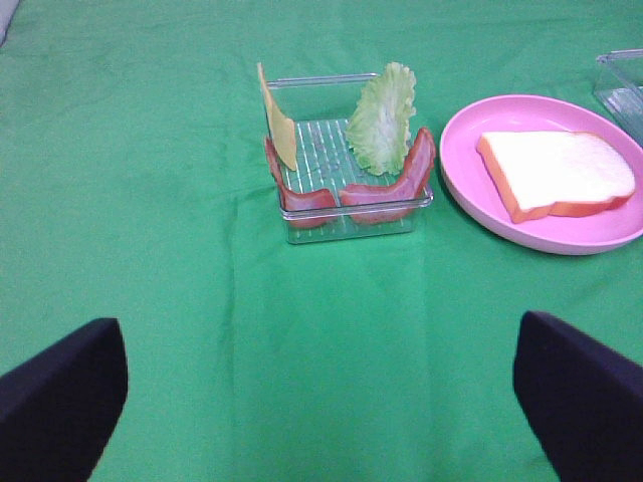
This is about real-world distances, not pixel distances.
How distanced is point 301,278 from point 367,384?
10.4 centimetres

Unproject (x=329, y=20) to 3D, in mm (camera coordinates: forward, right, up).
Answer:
(705, 13, 281)

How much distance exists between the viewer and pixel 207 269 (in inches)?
16.84

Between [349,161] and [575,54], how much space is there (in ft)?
1.257

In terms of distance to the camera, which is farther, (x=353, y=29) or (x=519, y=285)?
(x=353, y=29)

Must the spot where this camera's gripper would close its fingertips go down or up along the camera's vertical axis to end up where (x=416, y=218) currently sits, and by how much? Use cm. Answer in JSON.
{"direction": "up", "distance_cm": 3.2}

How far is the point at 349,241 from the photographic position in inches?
17.89

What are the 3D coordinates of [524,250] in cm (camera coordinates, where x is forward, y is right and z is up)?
(45.6, 18.8, -2.9)

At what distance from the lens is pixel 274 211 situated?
47.3 cm

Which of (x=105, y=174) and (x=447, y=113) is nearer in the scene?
(x=105, y=174)

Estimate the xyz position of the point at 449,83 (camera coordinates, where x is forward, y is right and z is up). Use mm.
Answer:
(619, 162, 168)

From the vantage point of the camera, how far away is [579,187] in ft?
1.555

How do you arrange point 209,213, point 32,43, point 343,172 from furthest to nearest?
point 32,43
point 343,172
point 209,213

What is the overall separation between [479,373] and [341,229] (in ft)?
0.536

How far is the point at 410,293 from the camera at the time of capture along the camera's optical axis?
421mm

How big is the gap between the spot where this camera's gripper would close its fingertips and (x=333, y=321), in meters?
0.285

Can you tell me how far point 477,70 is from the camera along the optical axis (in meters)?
0.639

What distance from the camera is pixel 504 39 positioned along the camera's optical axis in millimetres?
691

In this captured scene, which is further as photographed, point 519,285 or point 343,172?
point 343,172

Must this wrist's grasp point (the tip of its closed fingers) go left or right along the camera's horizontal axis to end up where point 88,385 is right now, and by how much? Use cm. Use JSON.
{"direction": "left", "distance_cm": 4.7}

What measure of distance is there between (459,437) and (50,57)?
2.020 feet

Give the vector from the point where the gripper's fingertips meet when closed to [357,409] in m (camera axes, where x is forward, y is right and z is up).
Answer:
(0.237, 0.027, -0.105)

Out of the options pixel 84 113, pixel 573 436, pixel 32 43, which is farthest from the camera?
pixel 32 43

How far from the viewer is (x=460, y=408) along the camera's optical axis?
1.187ft

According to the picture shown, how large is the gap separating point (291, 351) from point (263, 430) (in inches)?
2.37

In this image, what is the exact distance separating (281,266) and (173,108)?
25.0 centimetres

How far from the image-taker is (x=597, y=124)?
534 mm
